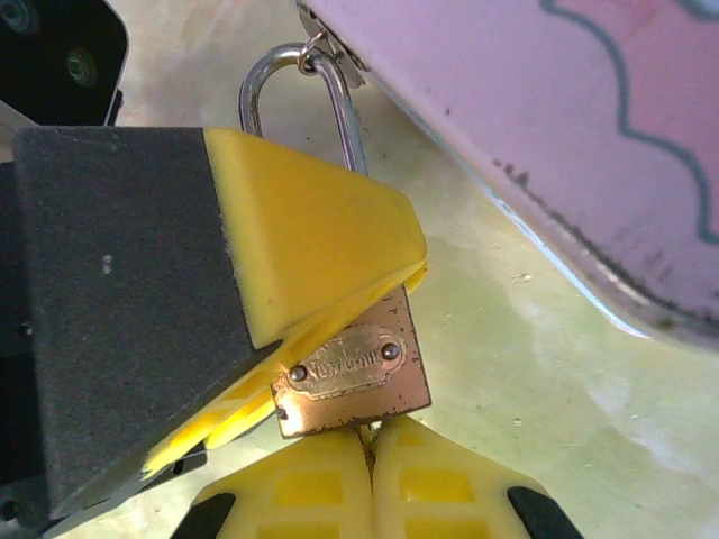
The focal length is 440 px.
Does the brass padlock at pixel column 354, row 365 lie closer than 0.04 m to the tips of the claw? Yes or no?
yes
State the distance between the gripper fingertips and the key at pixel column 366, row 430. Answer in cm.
1.1 cm.
